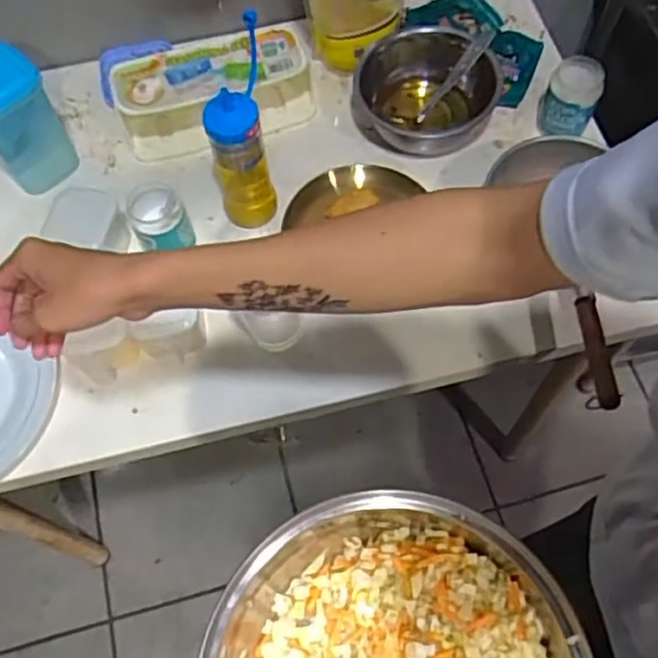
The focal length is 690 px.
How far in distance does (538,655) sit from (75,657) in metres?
1.137

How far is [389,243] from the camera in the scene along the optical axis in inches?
16.94

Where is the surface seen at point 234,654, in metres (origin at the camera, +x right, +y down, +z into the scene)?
(-0.061, 0.210, 0.443)

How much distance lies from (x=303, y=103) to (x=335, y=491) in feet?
2.683

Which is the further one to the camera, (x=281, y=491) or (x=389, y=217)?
(x=281, y=491)

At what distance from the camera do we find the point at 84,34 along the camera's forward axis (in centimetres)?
100.7

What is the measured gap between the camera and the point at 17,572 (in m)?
1.310

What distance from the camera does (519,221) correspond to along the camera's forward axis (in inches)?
16.08

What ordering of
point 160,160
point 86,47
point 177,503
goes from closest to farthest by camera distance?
point 160,160
point 86,47
point 177,503

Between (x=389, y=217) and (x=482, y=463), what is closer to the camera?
(x=389, y=217)

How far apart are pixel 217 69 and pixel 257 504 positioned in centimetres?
87.7

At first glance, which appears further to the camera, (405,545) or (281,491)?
(281,491)

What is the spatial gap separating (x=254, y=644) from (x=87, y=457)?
371 mm

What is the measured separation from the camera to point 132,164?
2.953 feet

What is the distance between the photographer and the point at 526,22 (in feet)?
3.220

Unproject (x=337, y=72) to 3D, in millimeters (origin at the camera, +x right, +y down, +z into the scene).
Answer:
(11, -351, 938)

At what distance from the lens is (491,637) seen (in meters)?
0.412

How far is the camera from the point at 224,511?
4.573ft

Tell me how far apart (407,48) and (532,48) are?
17.2 cm

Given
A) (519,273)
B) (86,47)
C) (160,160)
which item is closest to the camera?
(519,273)

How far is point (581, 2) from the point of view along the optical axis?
101.4cm

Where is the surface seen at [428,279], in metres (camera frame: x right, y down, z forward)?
(0.063, -0.031, 0.433)

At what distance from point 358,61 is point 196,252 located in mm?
583
